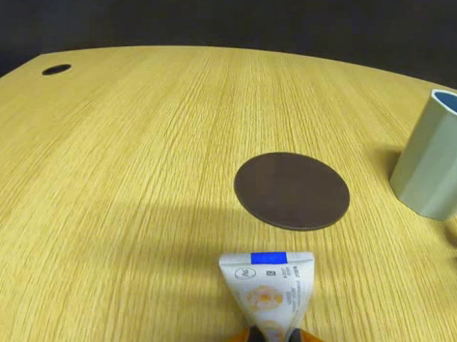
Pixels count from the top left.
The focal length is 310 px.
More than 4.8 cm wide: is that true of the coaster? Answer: Yep.
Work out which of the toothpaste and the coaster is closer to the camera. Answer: The toothpaste.
